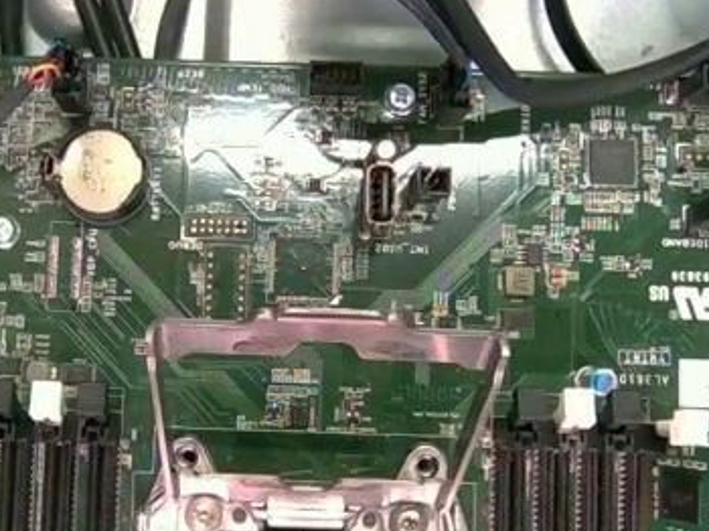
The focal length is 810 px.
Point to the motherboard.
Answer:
(586, 274)

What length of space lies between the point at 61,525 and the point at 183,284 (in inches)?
2.46

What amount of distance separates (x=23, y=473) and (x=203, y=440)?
0.138ft

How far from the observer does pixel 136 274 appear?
0.188m

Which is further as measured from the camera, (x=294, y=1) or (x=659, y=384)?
(x=294, y=1)

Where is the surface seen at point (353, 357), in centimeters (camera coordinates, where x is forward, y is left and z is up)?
(18.7, 0.0, -2.2)

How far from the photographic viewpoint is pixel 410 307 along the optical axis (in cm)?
19.3

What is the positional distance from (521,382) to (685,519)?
0.045 meters

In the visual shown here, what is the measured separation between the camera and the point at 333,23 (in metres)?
0.218

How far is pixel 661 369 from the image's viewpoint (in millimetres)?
198

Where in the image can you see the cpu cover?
[323, 331]

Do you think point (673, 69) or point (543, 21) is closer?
point (673, 69)

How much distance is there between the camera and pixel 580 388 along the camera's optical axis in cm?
19.3

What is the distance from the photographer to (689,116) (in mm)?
210

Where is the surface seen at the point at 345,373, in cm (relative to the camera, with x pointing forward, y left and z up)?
(18.8, 0.2, -2.5)

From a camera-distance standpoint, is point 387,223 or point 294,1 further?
point 294,1

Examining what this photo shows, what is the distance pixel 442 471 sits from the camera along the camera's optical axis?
0.612 feet

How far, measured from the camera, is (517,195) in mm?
201

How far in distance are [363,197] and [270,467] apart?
66mm
